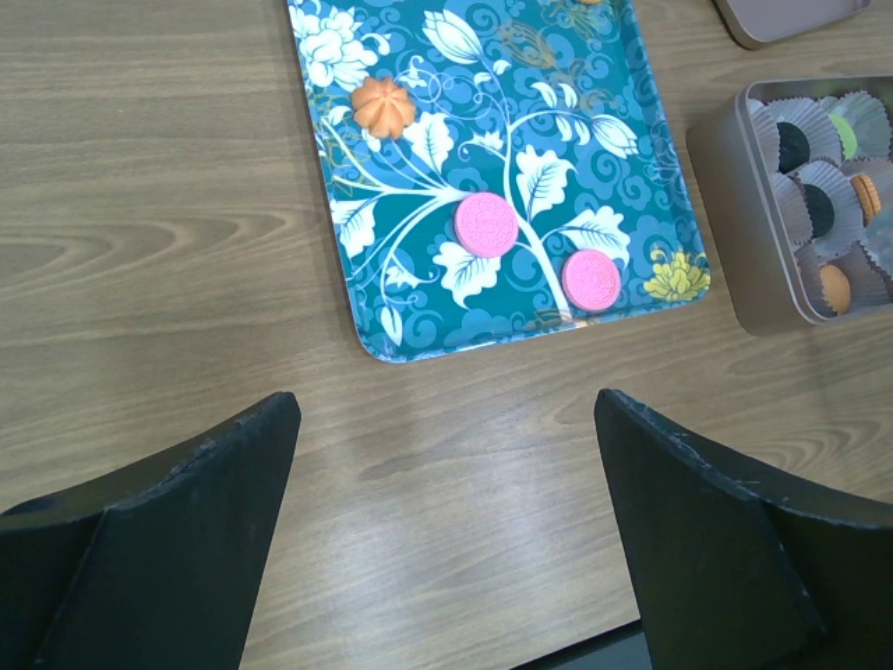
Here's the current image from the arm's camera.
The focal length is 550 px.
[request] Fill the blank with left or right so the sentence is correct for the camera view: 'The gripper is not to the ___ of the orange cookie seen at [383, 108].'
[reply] left
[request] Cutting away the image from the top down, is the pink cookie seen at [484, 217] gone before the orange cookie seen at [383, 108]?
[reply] no
